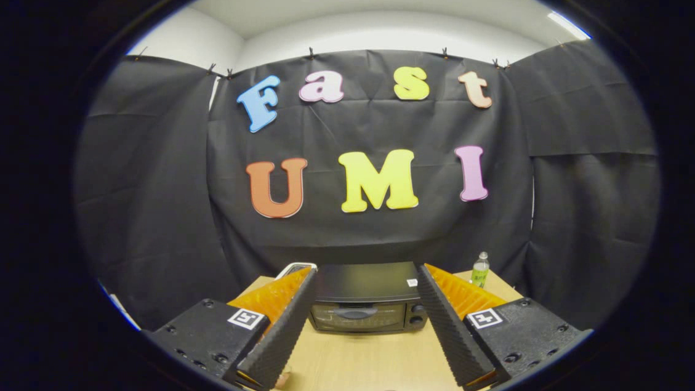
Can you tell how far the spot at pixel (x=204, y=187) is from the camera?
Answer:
~32.7 inches.
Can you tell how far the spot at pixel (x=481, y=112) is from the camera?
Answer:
~32.0 inches.
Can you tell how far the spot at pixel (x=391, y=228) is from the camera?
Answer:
~33.2 inches.
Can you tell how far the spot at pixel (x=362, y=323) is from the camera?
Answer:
~16.8 inches.
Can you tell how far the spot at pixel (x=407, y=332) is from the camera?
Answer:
~17.1 inches.
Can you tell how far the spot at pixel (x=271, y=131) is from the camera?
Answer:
~35.2 inches.
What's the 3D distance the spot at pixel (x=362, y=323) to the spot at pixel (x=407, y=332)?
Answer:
~6.2 inches.
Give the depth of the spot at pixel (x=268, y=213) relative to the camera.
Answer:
~34.4 inches.
